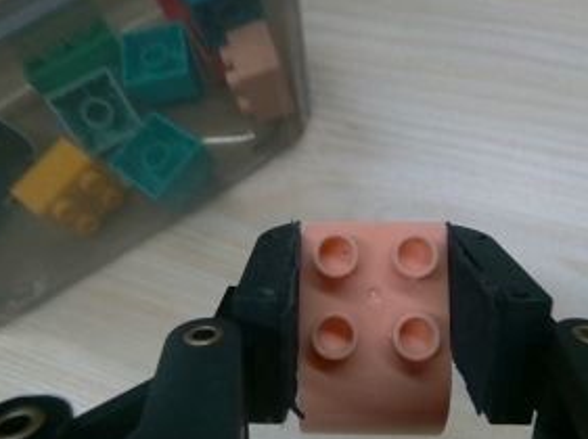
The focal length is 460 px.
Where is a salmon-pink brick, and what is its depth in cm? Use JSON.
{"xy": [373, 325], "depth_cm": 9.7}
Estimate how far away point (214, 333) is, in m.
0.07
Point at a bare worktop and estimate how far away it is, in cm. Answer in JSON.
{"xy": [568, 136], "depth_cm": 20.9}
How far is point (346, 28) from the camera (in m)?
0.25
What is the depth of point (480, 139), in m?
0.21
